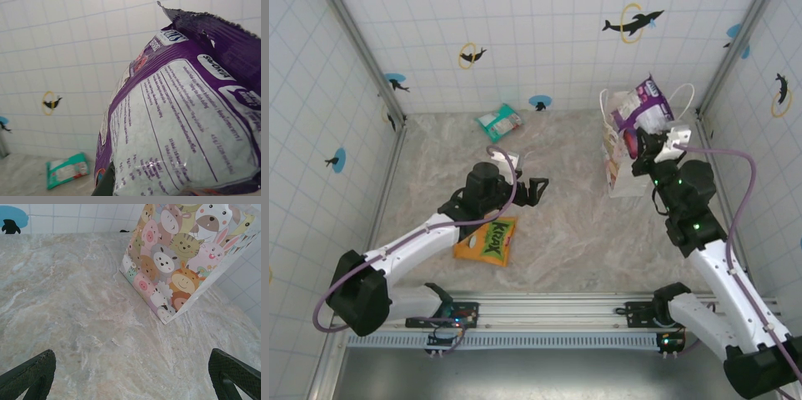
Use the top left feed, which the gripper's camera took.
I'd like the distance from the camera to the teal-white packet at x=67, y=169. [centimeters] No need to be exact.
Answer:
65 centimeters
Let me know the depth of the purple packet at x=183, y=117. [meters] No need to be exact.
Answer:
0.07 meters
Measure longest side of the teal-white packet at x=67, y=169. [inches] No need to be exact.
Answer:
6 inches
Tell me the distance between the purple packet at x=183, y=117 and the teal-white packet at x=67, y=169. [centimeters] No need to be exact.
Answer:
66 centimeters
